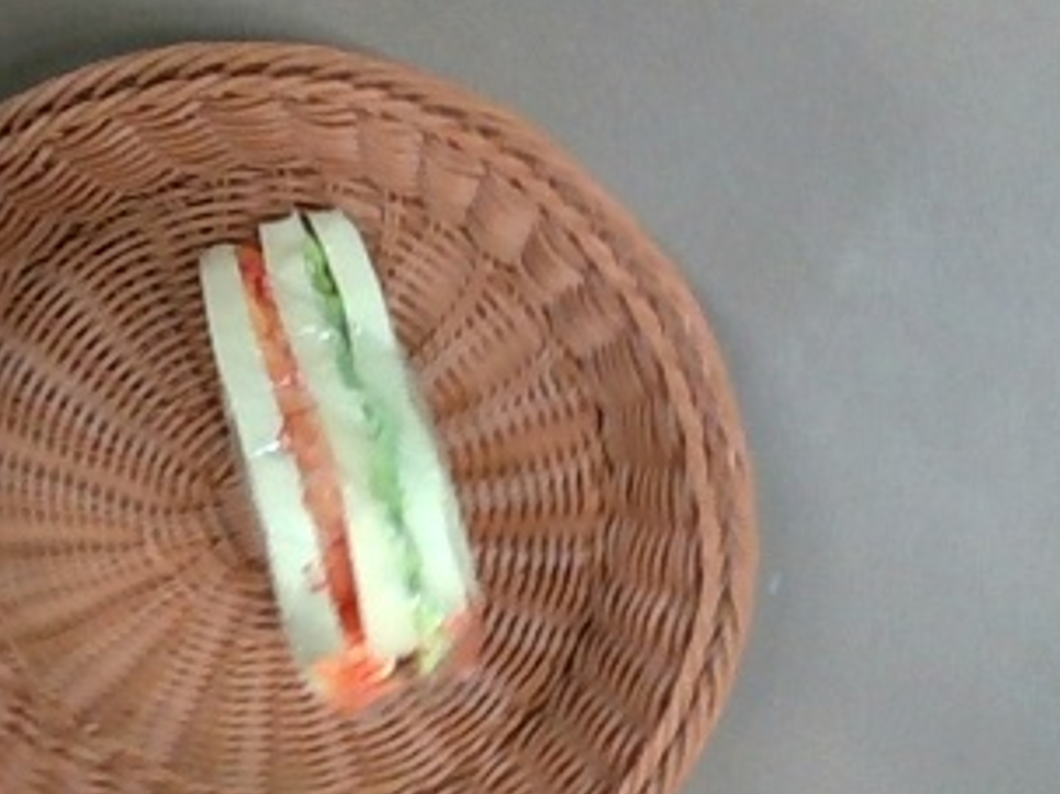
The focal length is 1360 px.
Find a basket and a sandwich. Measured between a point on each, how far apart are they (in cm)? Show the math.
Basket: pixel (36, 690), depth ≈ 46.7 cm
Sandwich: pixel (341, 456), depth ≈ 35.5 cm
Difference across the image ≈ 13.9 cm
Depth difference = 46.7 − 35.5 = 11.2 cm
Total distance = √(difference across the image² + depth difference²) = √(13.9² + 11.2²) = 17.9 cm
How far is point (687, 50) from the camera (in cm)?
42.1
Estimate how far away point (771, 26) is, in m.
0.418
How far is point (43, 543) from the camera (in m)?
0.455
